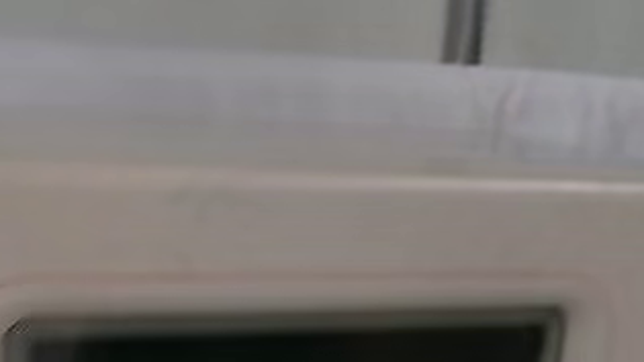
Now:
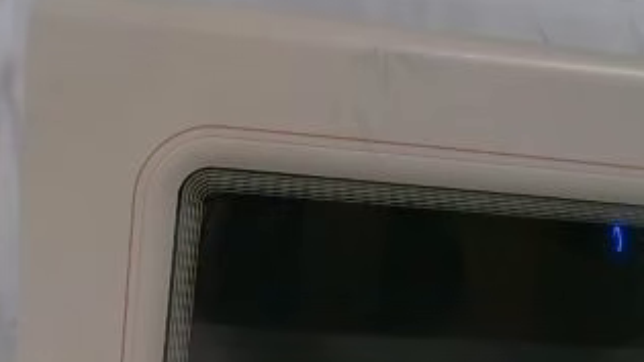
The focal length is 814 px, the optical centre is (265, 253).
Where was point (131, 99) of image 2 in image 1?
out of view
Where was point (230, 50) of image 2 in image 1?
[39, 199]
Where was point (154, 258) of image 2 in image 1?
out of view
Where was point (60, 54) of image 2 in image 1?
out of view
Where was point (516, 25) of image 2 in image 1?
[364, 106]
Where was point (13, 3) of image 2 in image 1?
out of view
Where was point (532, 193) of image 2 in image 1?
[364, 308]
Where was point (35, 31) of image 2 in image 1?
out of view
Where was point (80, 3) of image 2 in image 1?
out of view
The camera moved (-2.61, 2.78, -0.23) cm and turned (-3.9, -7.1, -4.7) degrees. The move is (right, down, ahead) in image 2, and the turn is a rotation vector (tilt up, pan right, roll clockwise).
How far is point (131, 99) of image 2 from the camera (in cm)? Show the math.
In image 1: out of view, so can't triangulate
Depth by eye ≈ 27.1 cm
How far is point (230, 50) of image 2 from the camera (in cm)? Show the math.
In image 1: (39, 199)
Lens distortion: small
Corrected for the turn = (39, 199) rotated by (3.9, 7.1, 4.7) degrees = (150, 131)
Parallax in y = 131 − 50 = 81 px
Pixels from centre = 131 − 253 = -122 px
Depth = (focal length × move down − pixels from centre × move ahead) / parallax = (814 × 2.78 − (-122) × (-0.23)) / 81 = (2262.92 − 28.06) / 81 = 2234.86 / 81 = 27.6 cm
